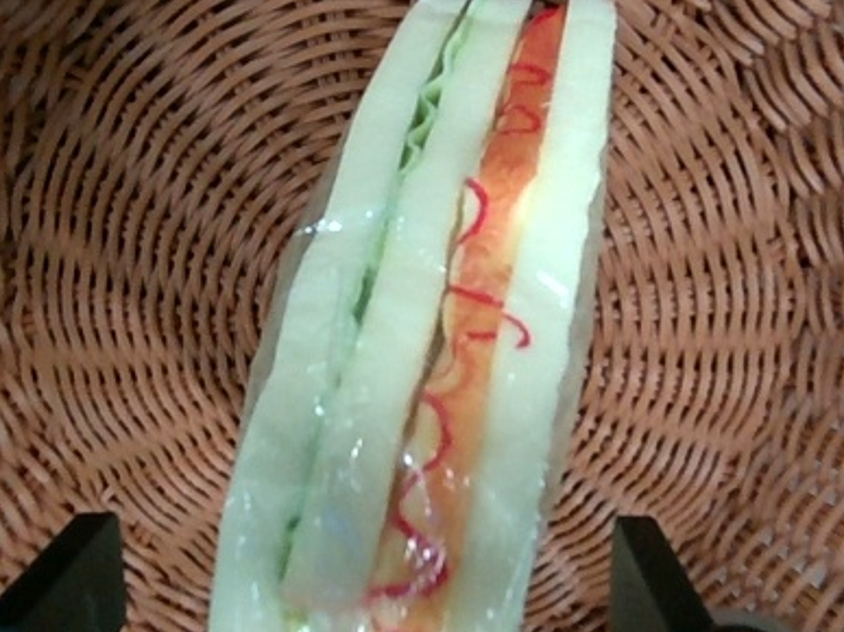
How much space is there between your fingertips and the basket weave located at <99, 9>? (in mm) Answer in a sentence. The straight-line distance between the gripper tips and the basket weave located at <99, 9> is 153 millimeters.
